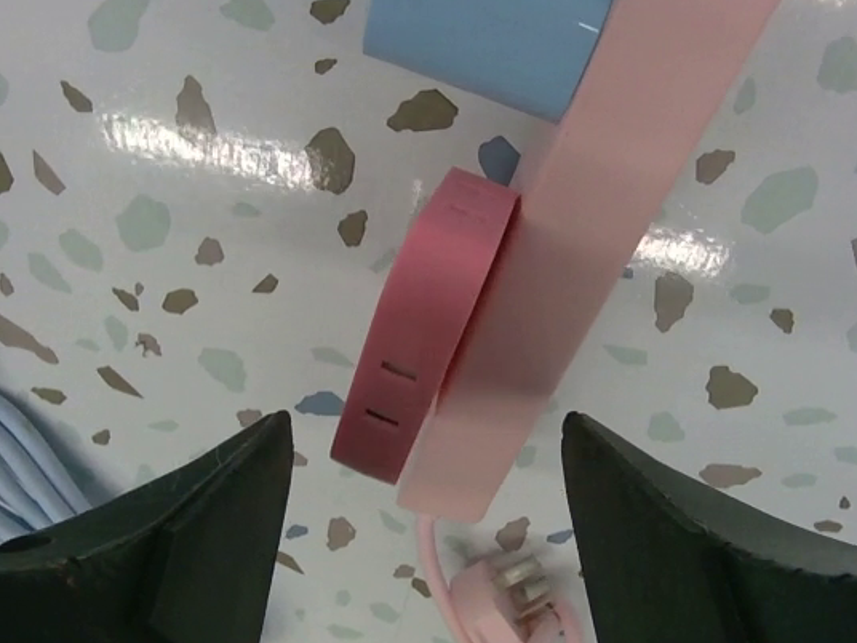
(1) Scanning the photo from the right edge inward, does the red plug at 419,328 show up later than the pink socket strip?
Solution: yes
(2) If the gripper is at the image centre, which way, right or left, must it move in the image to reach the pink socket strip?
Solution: right
